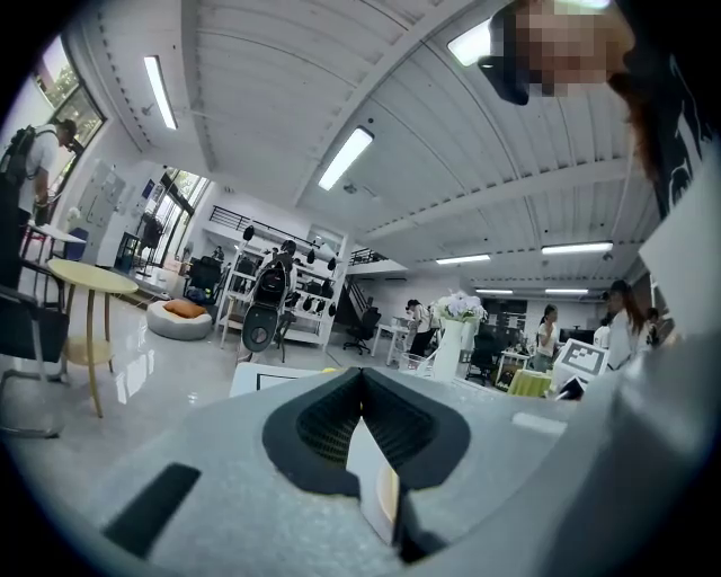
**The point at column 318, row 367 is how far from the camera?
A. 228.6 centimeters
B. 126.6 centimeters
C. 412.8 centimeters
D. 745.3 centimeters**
A. 228.6 centimeters

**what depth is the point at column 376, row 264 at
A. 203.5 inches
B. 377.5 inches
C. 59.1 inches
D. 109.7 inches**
A. 203.5 inches

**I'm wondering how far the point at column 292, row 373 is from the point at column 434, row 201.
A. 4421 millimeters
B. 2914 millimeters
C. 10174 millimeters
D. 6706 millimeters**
B. 2914 millimeters

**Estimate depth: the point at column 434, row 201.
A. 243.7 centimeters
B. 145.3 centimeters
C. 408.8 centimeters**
A. 243.7 centimeters

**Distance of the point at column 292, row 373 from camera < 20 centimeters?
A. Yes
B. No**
B. No

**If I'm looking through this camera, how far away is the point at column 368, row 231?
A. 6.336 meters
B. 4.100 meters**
B. 4.100 meters

